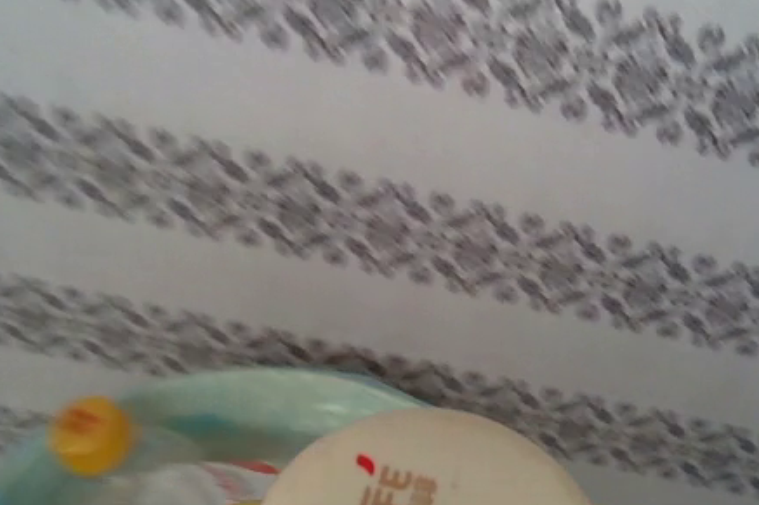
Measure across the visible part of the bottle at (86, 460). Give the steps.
Real size ≈ 4.7 cm
Opposite edges: (51, 427), (133, 504)
Apparent size = √((133 - 51)² + (504 - 427)²) = 112 px
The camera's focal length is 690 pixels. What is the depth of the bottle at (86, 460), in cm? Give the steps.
Distance from the camera = focal length · real size / apparent size = 690 · 4.7 / 112 = 29.0 cm
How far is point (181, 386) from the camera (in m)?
0.353
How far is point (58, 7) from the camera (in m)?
0.384
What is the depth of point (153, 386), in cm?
34.7
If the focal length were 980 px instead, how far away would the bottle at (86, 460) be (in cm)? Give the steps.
Distance from the camera = focal length · real size / apparent size = 980 · 4.7 / 112 = 41.1 cm
